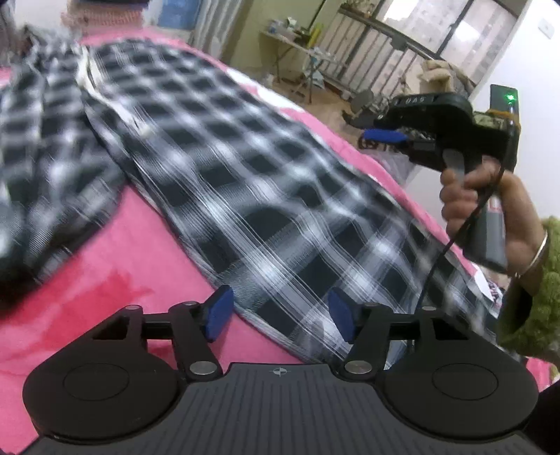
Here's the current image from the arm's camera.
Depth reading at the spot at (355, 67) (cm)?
The depth is 248.2 cm.

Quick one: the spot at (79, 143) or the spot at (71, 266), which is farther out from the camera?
The spot at (79, 143) lies farther out.

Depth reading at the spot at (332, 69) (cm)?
Maybe 262.7 cm.

